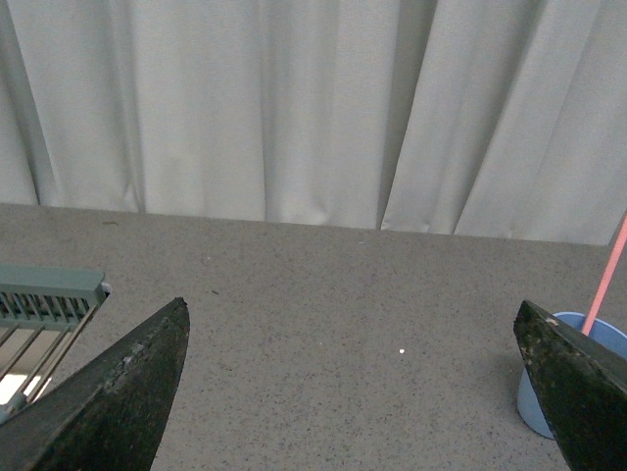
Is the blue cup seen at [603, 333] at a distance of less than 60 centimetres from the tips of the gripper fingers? Yes.
